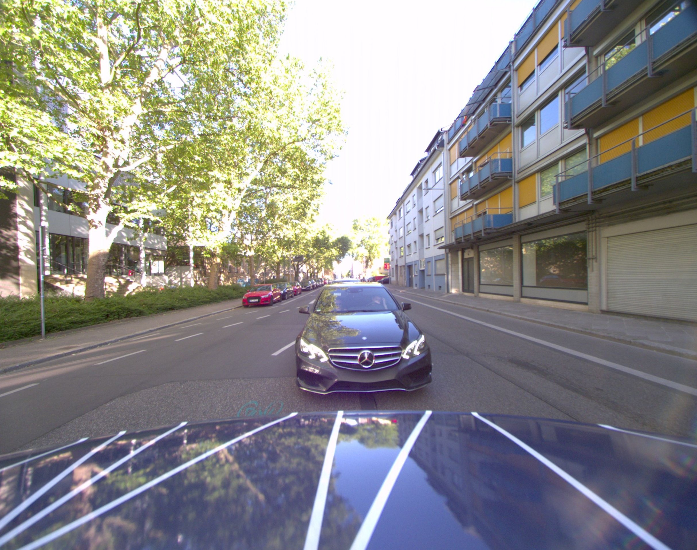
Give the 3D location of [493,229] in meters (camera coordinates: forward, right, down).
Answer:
(13.34, 7.23, -2.25)

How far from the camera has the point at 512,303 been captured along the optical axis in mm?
13690

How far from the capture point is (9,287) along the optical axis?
12.5m

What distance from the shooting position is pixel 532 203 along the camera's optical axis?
12.3m

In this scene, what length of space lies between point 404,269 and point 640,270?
102 ft

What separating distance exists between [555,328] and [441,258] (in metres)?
15.6

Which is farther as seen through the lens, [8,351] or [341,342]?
[8,351]

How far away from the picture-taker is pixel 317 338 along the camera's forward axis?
355cm

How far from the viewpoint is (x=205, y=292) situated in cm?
1763

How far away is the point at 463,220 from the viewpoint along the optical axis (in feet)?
63.0

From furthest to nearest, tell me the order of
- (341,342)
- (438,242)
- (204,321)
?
(438,242), (204,321), (341,342)

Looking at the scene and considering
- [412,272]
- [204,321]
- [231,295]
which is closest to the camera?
[204,321]

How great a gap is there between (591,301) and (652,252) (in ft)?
7.51

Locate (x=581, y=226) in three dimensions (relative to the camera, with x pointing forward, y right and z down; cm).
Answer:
(983, 847, -177)

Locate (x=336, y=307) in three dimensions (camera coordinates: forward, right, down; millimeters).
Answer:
(5296, -259, 660)

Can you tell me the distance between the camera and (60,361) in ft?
19.4

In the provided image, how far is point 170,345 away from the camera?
23.3 feet

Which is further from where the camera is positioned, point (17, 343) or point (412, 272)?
point (412, 272)

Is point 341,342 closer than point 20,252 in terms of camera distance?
Yes

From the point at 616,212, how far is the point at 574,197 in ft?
5.03

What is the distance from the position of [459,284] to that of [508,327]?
13.0 meters

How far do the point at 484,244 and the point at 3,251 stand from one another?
84.0ft

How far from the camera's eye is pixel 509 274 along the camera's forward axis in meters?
17.1
